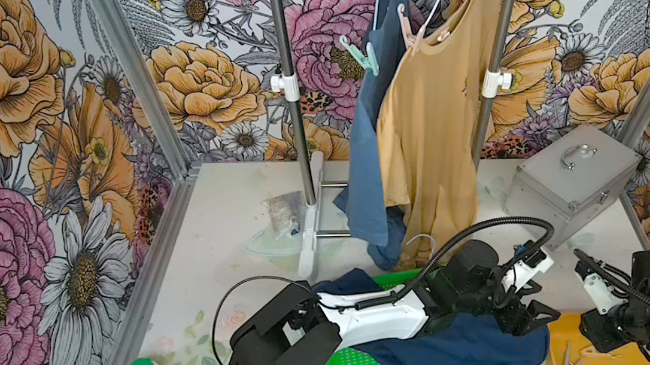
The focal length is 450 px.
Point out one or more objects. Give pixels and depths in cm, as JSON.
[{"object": "teal plastic clothespin", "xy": [368, 60], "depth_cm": 63.0}]
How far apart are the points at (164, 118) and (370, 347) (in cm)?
75.3
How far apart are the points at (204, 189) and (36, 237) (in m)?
0.478
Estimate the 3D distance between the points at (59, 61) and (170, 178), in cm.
46.9
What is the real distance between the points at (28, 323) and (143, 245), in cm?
37.3
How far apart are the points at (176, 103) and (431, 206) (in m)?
0.687
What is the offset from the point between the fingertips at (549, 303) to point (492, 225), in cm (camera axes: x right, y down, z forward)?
-14.2, -14.2, -17.4
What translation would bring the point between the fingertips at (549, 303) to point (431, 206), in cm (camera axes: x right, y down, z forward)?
-18.5, -16.7, 18.1
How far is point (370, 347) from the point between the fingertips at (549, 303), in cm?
34.2
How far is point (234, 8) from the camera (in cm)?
94.4
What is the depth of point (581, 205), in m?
0.958
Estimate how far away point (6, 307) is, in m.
0.688
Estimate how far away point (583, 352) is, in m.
0.890
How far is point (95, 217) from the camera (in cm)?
90.3
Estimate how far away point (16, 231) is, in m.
0.704
